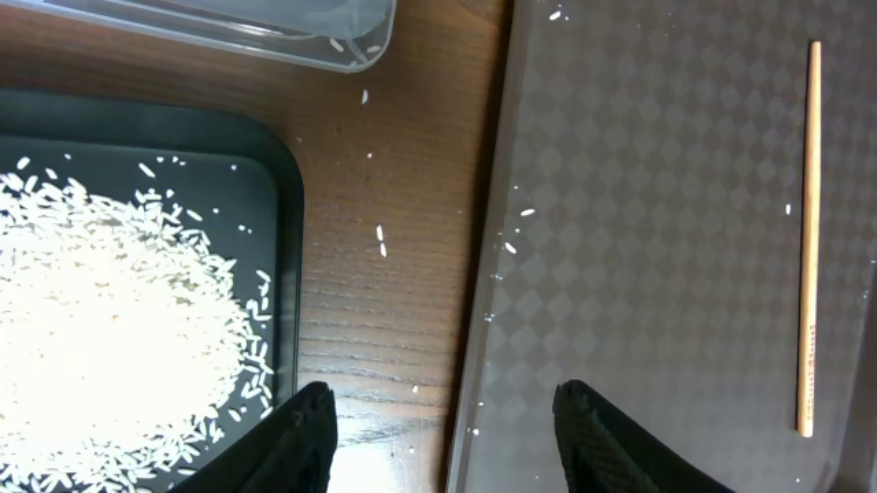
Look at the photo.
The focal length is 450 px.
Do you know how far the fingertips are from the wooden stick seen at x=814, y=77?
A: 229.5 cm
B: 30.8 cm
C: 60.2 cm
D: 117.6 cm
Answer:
B
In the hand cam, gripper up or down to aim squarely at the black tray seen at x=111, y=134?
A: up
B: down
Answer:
A
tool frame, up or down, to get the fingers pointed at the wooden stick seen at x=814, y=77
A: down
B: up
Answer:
B
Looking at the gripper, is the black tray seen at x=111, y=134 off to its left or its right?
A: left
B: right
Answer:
A
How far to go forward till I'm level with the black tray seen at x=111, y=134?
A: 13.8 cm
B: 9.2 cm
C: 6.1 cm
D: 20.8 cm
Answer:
B
